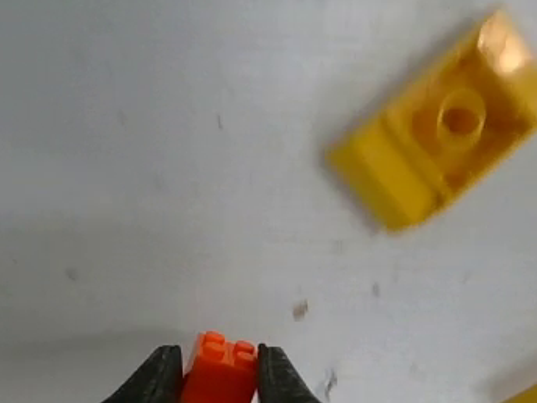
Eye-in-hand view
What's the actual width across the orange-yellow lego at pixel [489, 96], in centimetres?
3.2
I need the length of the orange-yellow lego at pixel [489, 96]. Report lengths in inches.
2.4
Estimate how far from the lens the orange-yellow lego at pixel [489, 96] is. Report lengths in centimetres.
16.5
